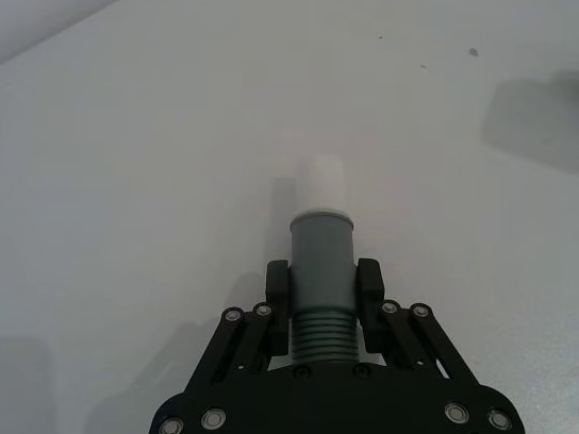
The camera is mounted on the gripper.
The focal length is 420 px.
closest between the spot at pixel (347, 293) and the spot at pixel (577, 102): The spot at pixel (347, 293)
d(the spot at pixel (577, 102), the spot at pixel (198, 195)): 21 cm
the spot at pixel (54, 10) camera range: 31 cm
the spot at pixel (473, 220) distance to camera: 20 cm
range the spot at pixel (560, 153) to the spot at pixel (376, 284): 14 cm
